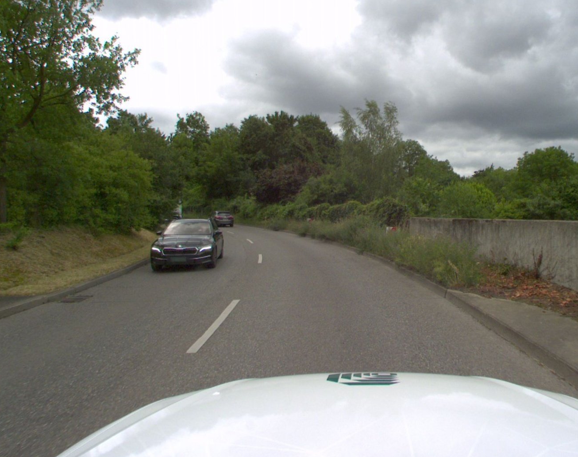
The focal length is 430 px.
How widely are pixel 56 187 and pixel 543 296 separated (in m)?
15.6

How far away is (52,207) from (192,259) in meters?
6.00

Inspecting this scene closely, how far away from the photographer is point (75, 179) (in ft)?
52.2

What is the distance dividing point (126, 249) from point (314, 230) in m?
9.81

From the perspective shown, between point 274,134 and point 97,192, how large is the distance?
39535mm

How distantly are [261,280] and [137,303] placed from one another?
2.92m

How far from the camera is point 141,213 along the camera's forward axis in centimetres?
2216

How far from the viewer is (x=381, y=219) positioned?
1762 cm

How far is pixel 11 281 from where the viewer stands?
10.6 meters

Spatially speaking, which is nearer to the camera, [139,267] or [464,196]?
[139,267]

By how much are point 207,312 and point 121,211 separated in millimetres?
14231

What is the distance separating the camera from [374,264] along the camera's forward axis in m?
12.7

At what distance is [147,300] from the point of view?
878 cm

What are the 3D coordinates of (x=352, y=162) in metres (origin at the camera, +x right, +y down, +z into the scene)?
(5.64, -5.58, 36.27)

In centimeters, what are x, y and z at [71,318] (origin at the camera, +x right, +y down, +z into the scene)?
(-331, 138, 743)

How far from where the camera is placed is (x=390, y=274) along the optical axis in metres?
10.4

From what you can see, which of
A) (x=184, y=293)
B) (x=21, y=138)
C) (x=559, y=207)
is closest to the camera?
(x=184, y=293)

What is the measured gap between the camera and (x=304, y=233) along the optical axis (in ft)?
90.3

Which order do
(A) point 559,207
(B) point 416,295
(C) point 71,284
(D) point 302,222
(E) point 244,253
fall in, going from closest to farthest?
(B) point 416,295 < (C) point 71,284 < (E) point 244,253 < (D) point 302,222 < (A) point 559,207

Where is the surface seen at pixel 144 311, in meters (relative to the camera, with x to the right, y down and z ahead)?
(-2.29, 1.34, 7.62)

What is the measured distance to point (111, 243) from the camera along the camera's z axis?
59.5 ft

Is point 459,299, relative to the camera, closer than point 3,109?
Yes

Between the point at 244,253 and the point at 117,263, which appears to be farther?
the point at 244,253
